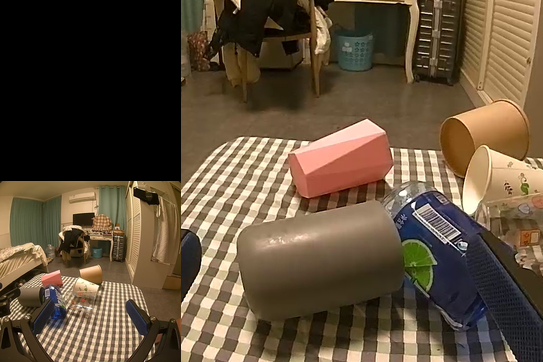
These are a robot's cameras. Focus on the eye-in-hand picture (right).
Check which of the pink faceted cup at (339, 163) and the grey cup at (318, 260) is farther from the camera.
When the pink faceted cup at (339, 163) and the grey cup at (318, 260) are compared by camera distance, the farther is the pink faceted cup.

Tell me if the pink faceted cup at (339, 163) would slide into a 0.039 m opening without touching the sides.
No.

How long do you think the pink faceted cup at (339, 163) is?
The estimated length of the pink faceted cup at (339, 163) is 0.105 m.

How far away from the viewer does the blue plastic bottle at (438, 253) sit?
The distance from the camera to the blue plastic bottle at (438, 253) comes out to 0.191 m.

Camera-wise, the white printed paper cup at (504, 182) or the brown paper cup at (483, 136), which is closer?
Of the white printed paper cup at (504, 182) and the brown paper cup at (483, 136), the camera is closer to the white printed paper cup.

